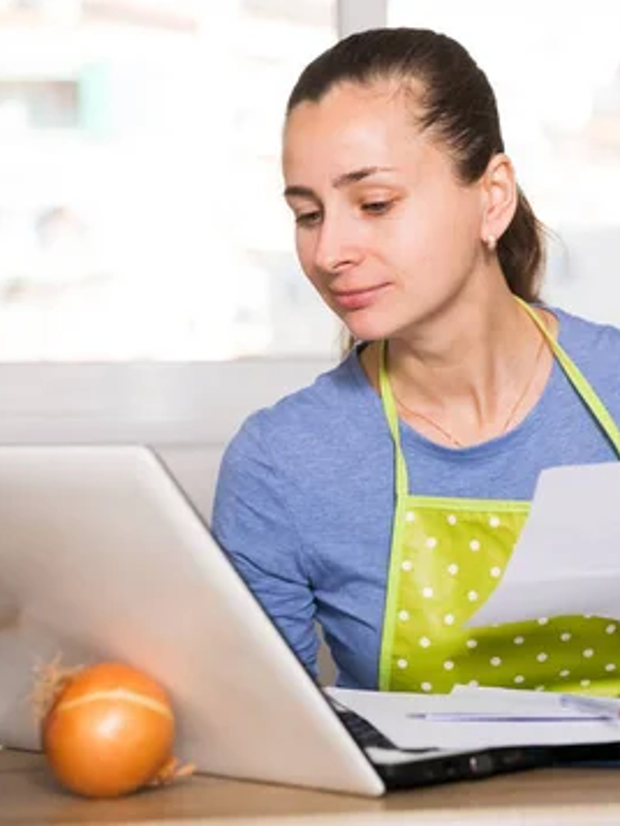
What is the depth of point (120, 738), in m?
0.95
